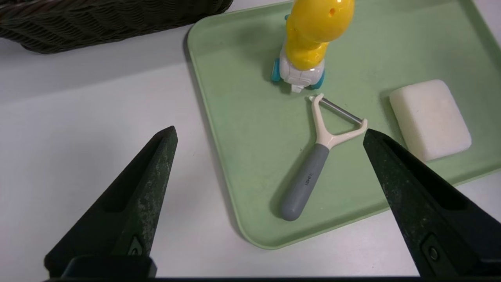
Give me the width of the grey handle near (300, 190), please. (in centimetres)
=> It's about 2.1 cm across.
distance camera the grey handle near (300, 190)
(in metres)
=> Depth: 0.246 m.
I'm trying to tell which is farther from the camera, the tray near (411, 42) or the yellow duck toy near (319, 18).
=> The tray is deeper.
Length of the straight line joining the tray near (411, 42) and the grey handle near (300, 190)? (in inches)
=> It comes to 10.0 in.
